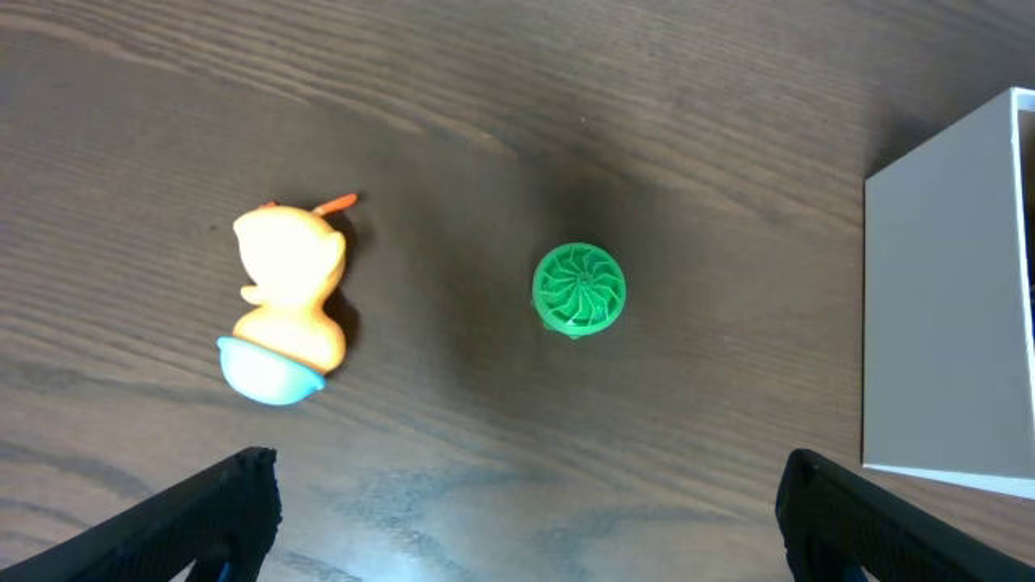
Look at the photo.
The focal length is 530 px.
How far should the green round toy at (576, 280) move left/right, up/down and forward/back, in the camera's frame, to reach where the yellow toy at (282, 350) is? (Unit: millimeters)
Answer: left by 145, down by 34 and back by 35
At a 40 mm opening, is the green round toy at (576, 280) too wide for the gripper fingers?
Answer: yes
